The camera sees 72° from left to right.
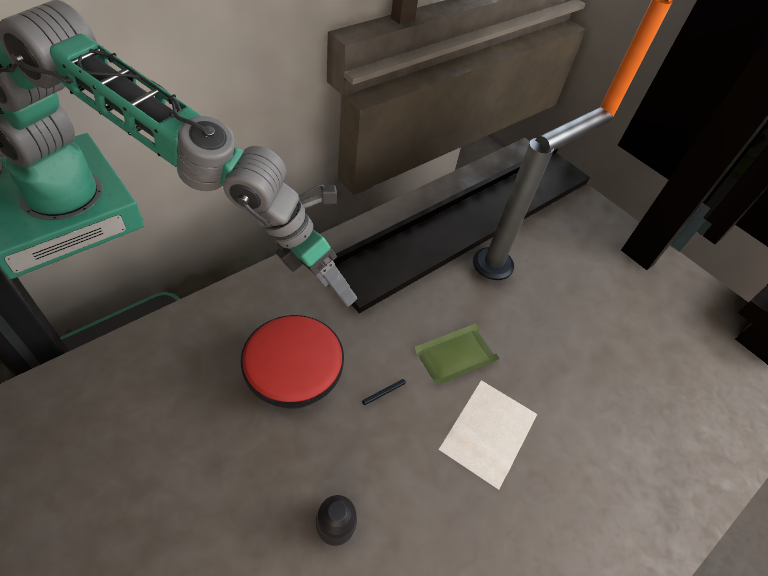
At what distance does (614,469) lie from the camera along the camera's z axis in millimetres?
1100

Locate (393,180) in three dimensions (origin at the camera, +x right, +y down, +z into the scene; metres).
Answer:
(0.046, -0.520, 2.550)

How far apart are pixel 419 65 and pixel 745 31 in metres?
1.015

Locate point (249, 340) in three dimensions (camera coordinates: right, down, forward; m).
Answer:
(-0.276, 0.108, 1.084)

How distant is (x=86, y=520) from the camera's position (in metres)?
0.939

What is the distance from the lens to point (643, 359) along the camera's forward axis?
4.197 feet

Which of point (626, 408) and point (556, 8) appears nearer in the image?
point (626, 408)

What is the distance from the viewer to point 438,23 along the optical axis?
74.09 inches

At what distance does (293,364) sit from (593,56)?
210.0 centimetres

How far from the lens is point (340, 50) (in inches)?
67.74

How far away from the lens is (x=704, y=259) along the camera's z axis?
2378 mm

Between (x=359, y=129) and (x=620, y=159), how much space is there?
1363 millimetres

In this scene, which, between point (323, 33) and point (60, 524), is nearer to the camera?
point (60, 524)

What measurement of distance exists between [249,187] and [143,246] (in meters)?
1.301

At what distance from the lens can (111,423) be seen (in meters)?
1.050

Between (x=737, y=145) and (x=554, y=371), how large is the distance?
2.066 feet

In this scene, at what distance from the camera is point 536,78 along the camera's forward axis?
2.355 metres

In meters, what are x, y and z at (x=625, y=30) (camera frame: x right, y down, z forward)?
(1.010, -1.077, 2.208)

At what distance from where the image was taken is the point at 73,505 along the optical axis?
3.123 ft

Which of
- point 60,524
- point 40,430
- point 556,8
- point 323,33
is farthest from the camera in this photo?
point 556,8

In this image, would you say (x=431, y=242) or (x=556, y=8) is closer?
(x=431, y=242)

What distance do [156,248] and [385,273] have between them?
3.301 ft

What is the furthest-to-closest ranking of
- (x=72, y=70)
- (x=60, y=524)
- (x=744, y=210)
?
(x=744, y=210), (x=60, y=524), (x=72, y=70)
